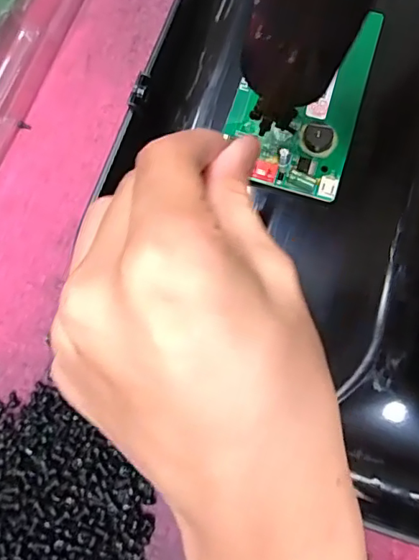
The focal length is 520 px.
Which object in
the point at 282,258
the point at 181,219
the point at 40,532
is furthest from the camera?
the point at 40,532

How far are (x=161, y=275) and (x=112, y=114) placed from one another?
163 mm

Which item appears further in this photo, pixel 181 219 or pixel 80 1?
pixel 80 1

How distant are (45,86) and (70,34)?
0.110ft

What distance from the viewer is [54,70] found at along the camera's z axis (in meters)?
0.26

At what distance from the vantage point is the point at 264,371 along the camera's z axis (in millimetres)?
138

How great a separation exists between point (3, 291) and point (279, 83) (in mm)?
157

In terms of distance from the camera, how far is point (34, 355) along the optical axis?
244 mm

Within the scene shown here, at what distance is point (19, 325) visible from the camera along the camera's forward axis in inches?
9.72

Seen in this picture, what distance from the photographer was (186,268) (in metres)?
0.12

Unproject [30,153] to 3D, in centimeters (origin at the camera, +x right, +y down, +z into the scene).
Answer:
(-8.9, -6.4, 25.8)

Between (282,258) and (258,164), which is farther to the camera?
(258,164)

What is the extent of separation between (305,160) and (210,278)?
0.431 feet

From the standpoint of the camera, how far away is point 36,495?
0.22 m

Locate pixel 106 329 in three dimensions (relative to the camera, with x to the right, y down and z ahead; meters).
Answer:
(-0.025, 0.011, 0.132)

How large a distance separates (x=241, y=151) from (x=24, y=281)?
0.13m

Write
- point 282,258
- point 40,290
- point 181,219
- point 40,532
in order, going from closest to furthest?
point 181,219 → point 282,258 → point 40,532 → point 40,290

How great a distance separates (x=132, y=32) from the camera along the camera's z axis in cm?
26.5

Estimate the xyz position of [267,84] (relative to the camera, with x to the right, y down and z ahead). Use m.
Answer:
(0.025, -0.083, 0.208)

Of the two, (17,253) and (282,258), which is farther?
(17,253)

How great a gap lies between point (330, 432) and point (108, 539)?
11.6 centimetres

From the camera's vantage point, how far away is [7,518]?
0.725ft

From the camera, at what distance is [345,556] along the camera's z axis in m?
0.15
